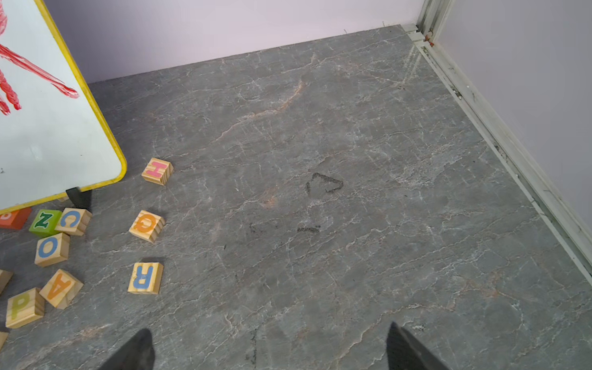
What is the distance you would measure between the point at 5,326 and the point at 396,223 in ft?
1.518

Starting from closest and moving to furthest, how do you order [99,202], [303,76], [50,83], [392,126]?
[50,83]
[99,202]
[392,126]
[303,76]

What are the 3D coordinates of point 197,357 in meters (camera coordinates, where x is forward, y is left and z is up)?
(0.261, 0.100, -0.163)

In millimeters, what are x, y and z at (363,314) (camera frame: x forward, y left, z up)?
(288, -69, -127)

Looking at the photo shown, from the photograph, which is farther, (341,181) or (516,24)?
(516,24)

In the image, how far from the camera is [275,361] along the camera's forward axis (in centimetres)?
26.3

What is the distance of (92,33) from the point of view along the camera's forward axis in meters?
0.419

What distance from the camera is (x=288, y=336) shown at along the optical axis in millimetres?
274

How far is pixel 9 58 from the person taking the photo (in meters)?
0.246

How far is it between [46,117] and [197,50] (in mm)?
280

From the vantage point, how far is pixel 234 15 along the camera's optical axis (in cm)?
46.4

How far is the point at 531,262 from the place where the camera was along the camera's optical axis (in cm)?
32.2

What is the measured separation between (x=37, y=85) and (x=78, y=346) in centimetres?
26.3

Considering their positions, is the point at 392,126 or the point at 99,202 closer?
the point at 99,202

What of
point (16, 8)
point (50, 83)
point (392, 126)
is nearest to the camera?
point (16, 8)

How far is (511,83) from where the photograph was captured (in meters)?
0.448

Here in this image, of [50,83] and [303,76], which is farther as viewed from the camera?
[303,76]

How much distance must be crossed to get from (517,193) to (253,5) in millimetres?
466

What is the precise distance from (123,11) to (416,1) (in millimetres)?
522

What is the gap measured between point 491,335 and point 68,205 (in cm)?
51.7

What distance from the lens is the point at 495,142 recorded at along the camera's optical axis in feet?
1.424

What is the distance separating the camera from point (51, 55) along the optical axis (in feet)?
0.839

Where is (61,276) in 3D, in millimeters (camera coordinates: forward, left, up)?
(282, 270, -98)
